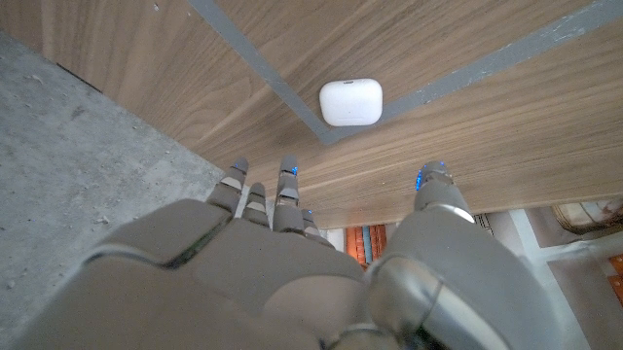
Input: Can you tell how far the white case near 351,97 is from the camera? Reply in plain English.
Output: The camera is separated from the white case near 351,97 by 19.8cm.
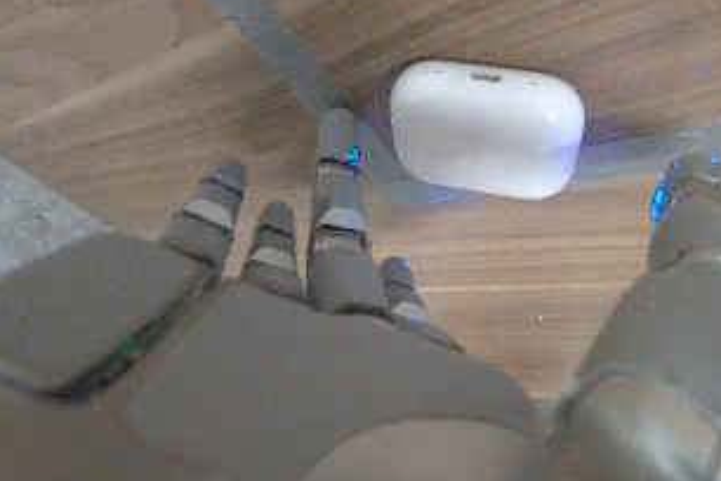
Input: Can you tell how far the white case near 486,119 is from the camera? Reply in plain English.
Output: The camera is separated from the white case near 486,119 by 15.3cm.
